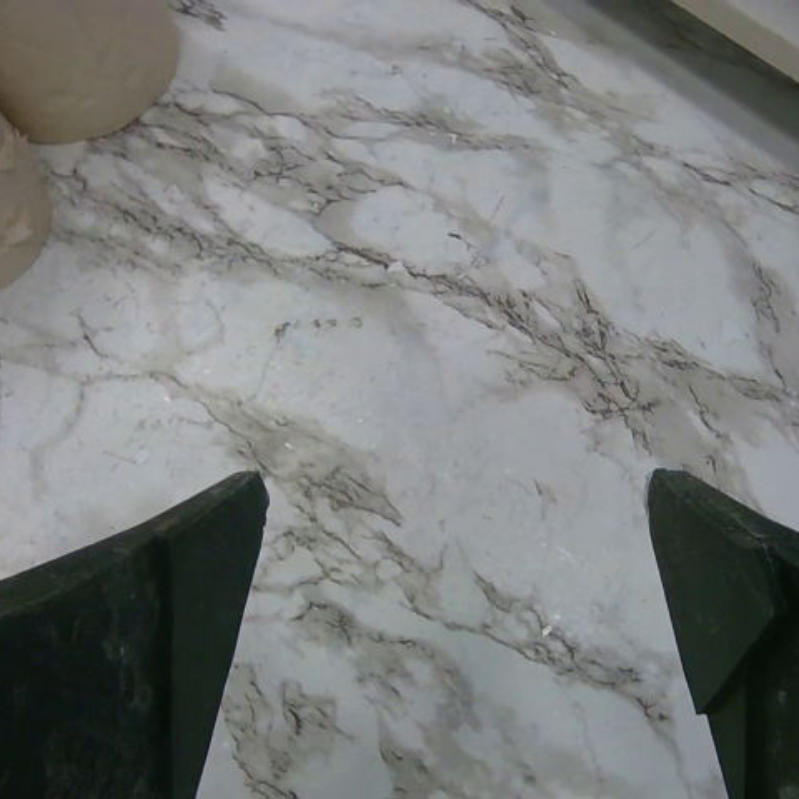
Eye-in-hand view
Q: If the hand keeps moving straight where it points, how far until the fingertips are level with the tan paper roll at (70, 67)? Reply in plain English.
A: The along-axis distance from the fingertips to the tan paper roll at (70, 67) works out to 0.243 m.
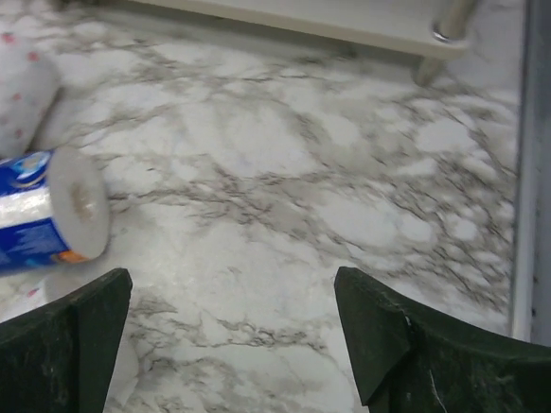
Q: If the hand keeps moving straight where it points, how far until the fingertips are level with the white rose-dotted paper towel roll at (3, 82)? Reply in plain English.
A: The along-axis distance from the fingertips to the white rose-dotted paper towel roll at (3, 82) works out to 0.258 m.
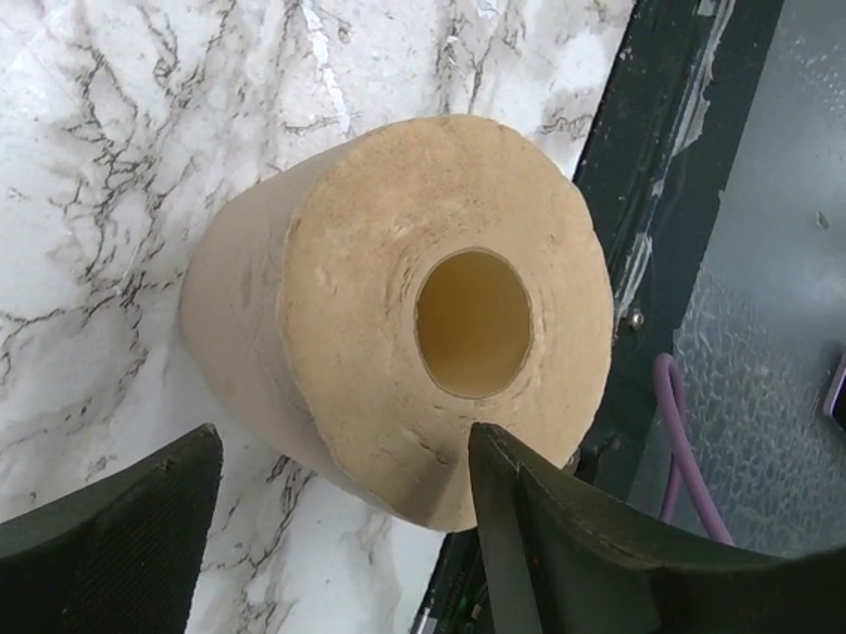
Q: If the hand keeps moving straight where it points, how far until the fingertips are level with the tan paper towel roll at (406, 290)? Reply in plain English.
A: The along-axis distance from the fingertips to the tan paper towel roll at (406, 290) works out to 0.025 m.
